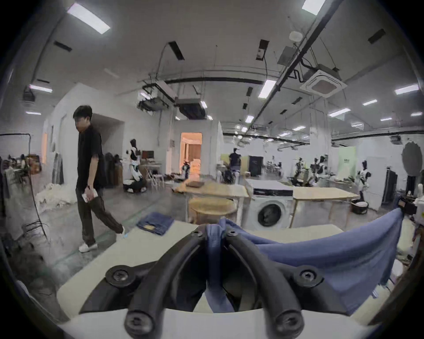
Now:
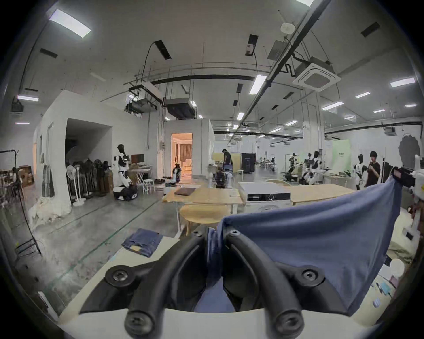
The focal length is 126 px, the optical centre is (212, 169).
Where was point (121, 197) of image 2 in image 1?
[131, 190]
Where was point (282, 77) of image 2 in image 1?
[290, 82]
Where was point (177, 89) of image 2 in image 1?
[189, 89]
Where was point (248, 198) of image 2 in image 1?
[254, 193]
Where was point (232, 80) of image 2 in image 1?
[242, 83]
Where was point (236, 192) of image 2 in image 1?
[243, 188]
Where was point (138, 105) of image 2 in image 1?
[151, 103]
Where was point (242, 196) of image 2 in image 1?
[248, 192]
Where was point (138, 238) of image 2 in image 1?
[151, 219]
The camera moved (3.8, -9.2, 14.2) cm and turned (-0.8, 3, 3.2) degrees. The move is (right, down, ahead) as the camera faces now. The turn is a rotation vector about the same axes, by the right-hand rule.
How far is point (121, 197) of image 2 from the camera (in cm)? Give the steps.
Match in image 1: (131, 190)
Lens distortion: too large to triangulate
Depth by eye ≈ 276.2 cm
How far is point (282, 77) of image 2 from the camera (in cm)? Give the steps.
Match in image 1: (290, 82)
Lens distortion: too large to triangulate
Depth by eye ≈ 431.3 cm
